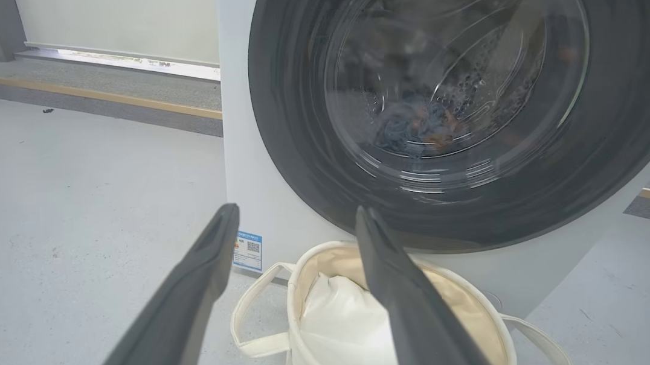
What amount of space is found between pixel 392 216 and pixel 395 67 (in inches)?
8.87

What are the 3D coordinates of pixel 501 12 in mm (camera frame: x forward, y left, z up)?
(368, -215, 209)

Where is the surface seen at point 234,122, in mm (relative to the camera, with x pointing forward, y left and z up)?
(487, 153, 101)

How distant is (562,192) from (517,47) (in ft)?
0.66

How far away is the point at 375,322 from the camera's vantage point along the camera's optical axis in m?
0.53

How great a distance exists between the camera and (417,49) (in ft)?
1.36

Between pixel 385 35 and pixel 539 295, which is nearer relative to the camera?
pixel 385 35

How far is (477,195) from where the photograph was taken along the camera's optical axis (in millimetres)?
465

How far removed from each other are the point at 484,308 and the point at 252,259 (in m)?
0.47

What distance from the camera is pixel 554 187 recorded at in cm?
41.8

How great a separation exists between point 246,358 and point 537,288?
1.807 feet

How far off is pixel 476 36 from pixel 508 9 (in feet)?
0.14

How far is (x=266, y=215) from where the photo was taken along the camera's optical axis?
592 millimetres

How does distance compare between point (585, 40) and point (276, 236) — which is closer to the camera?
point (585, 40)

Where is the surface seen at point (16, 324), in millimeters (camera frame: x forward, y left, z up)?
(543, 638, -297)

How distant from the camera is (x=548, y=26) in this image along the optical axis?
359 millimetres

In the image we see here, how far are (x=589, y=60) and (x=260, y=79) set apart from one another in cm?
40.8

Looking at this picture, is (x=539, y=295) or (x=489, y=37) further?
(x=539, y=295)

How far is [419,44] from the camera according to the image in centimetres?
41.0

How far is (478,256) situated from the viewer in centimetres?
53.2

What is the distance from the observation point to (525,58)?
39.2 centimetres
